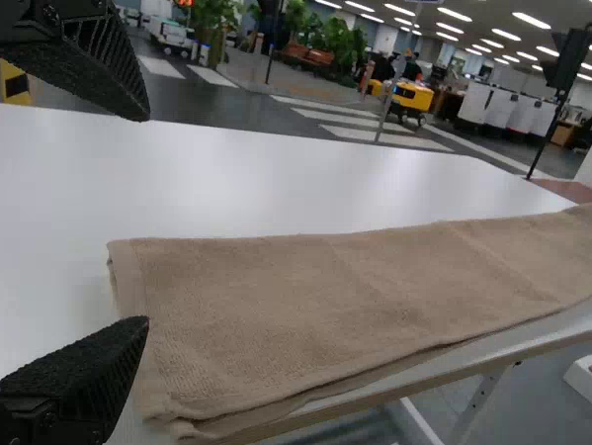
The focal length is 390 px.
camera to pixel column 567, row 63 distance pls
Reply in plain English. The depth of pixel column 567, row 63 is 469.0 cm.
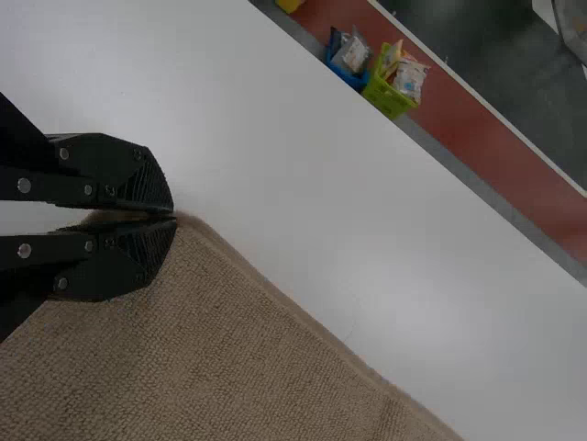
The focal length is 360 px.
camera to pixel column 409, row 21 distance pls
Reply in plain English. The depth of pixel column 409, row 21 is 264.9 cm.
